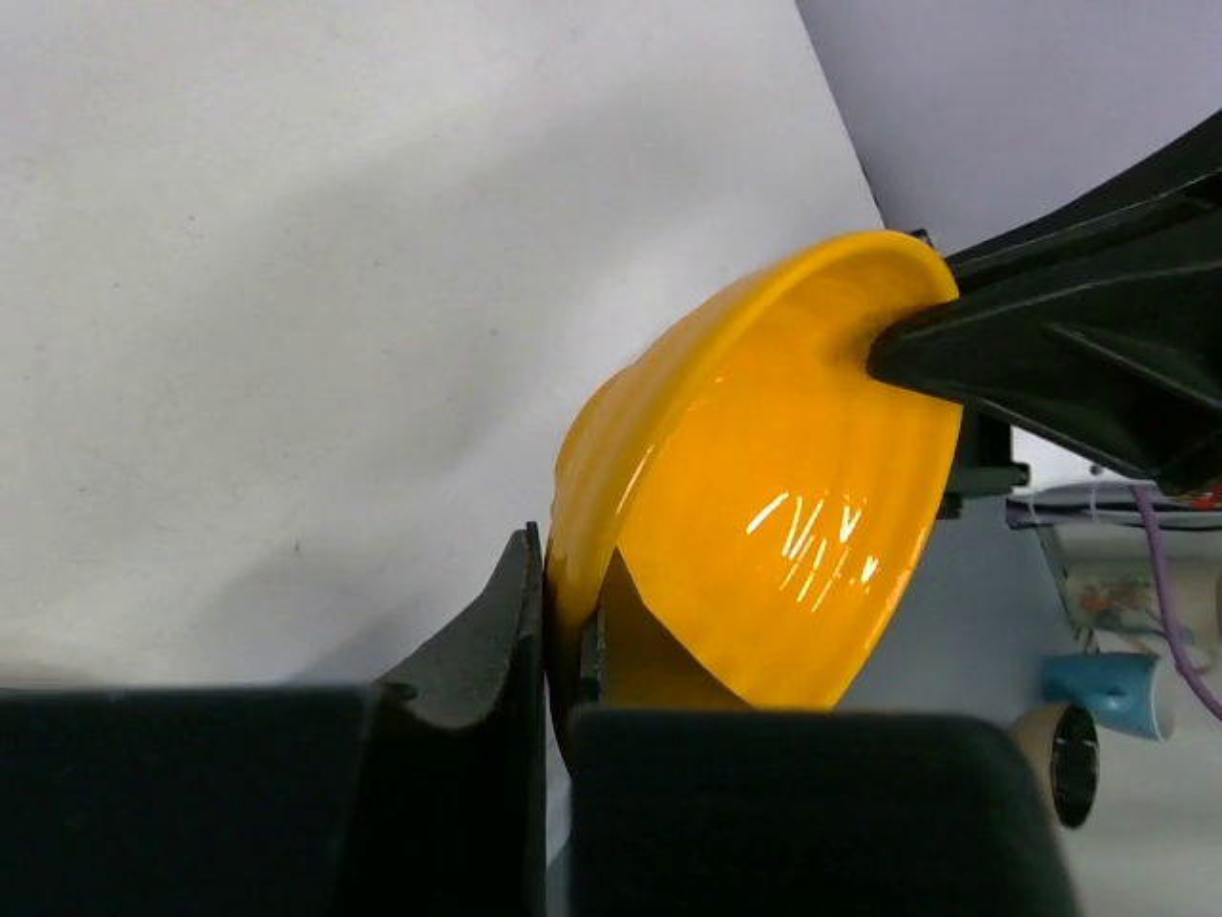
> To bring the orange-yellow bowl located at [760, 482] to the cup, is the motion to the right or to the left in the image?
Right
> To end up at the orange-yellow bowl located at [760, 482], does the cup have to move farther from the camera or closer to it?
Closer
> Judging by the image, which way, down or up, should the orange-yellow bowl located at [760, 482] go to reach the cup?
Down
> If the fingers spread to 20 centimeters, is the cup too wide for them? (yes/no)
No
